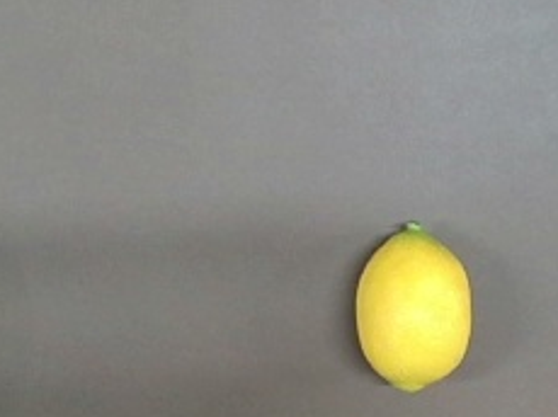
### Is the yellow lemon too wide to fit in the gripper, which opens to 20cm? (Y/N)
N

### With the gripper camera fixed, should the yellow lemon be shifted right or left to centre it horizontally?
left

